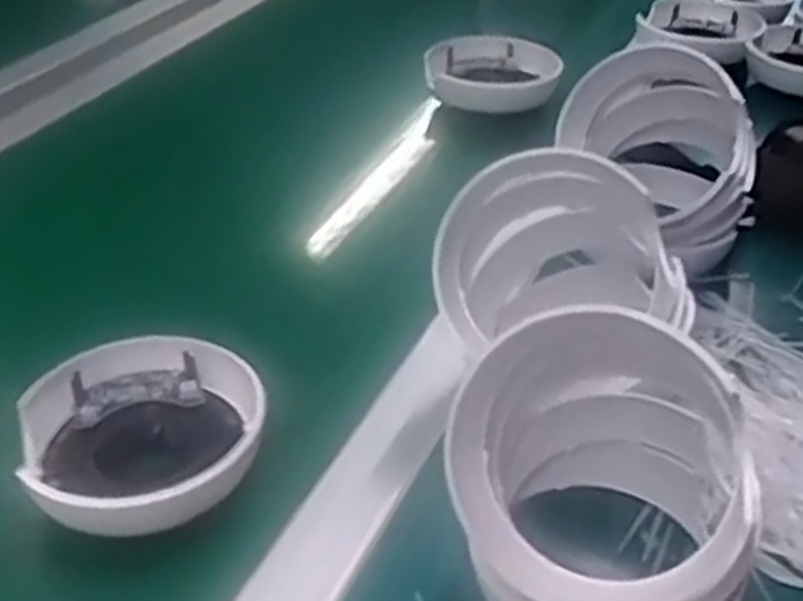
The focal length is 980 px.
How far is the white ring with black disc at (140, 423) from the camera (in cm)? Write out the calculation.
Opposite edges: (17, 413), (266, 413)
Actual size ~ 12.3 cm
Size in pixels = 266 - 17 = 249 px
Depth = focal length * actual size / size in pixels = 980 * 12.3 / 249 = 48.4 cm
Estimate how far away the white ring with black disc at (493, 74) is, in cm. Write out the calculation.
Opposite edges: (424, 72), (562, 72)
Actual size ~ 12.4 cm
Size in pixels = 562 - 424 = 138 px
Depth = focal length * actual size / size in pixels = 980 * 12.4 / 138 = 88.1 cm
